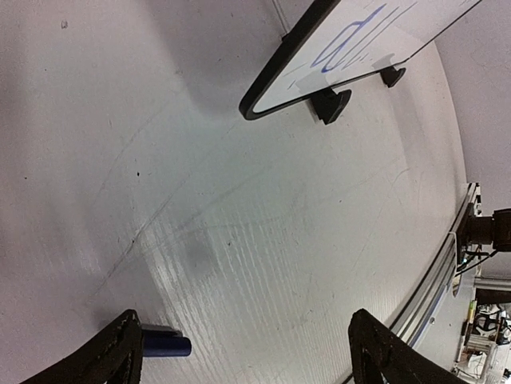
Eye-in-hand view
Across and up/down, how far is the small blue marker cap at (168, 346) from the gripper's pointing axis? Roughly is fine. left by 4 cm / down by 4 cm
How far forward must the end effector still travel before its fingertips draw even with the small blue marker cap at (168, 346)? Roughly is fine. around 1 cm
